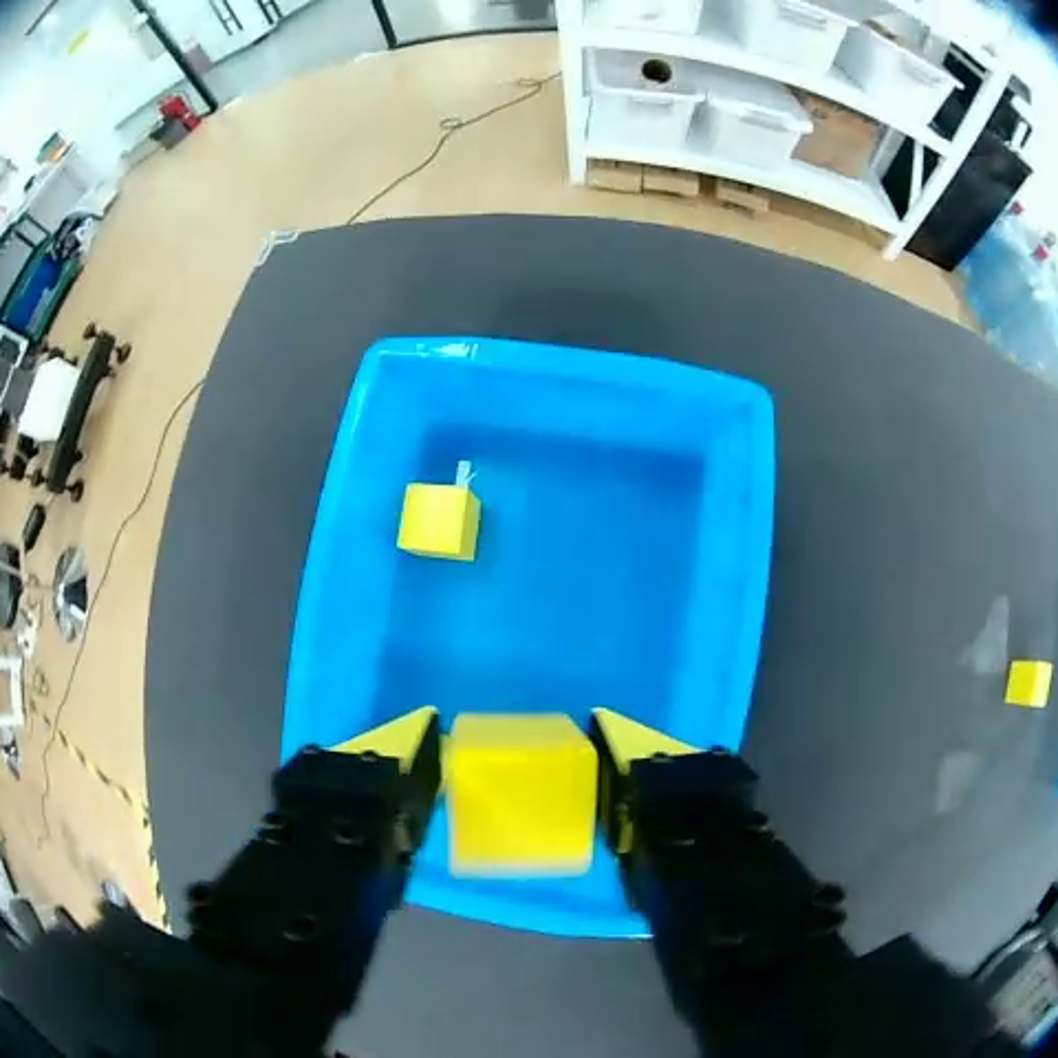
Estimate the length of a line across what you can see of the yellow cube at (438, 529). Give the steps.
True size ≈ 3.2 cm
Edges: (435, 557), (443, 485)
Apparent size = sqrt((443 - 435)^2 + (557 - 485)^2) = 72 px
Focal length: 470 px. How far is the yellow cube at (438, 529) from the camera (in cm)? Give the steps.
Depth = focal length * true size / apparent size = 470 * 3.2 / 72 = 20.9 cm
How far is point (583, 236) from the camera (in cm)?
26.1
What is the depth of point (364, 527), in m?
0.20
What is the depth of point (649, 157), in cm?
97.3
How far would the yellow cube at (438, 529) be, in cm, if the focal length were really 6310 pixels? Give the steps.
Depth = focal length * true size / apparent size = 6310 * 3.2 / 72 = 280.4 cm
